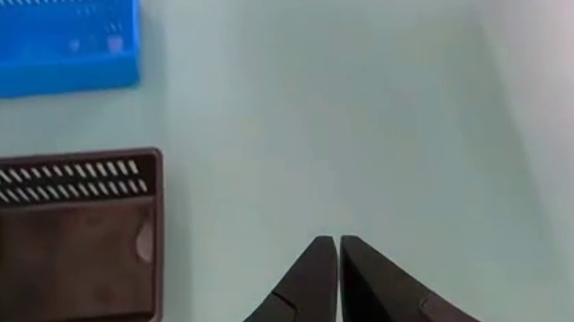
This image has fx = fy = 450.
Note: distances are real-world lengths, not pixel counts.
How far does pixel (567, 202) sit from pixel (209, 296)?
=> 10.9 inches.
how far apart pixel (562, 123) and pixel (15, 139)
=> 17.3 inches.
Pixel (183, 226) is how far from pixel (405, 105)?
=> 7.9 inches.
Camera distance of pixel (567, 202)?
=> 13.2 inches.
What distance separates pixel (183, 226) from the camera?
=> 12.8 inches.
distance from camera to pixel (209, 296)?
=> 12.0 inches.
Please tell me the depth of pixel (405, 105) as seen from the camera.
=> 14.6 inches.
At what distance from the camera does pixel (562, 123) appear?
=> 14.4 inches.
